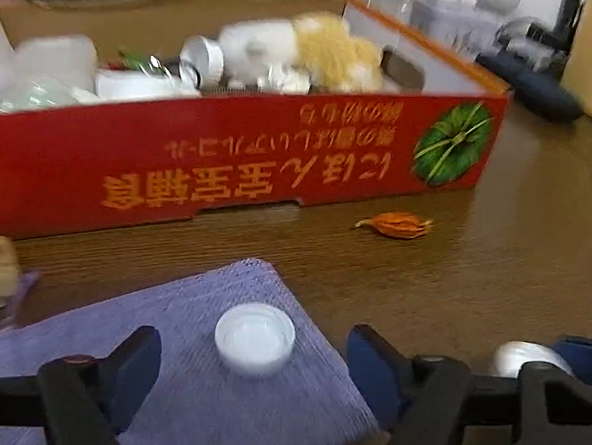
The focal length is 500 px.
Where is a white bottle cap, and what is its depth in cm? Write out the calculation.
Position in the image: (255, 349)
Edges: (215, 327), (293, 350)
Size in the image = √((293 − 215)² + (350 − 327)²) = 81 px
Physical size ≈ 3.0 cm
Distance from the camera = focal length × physical size / size in the image = 500 × 3.0 / 81 = 18.5 cm
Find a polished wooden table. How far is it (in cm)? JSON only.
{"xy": [490, 288], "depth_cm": 23.1}
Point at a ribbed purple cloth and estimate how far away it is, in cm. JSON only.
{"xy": [192, 406], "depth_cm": 16.1}
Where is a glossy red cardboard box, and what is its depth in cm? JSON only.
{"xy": [192, 162], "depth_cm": 22.7}
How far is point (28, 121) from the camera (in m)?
0.187
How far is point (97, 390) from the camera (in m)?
0.094
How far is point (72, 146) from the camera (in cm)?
20.2
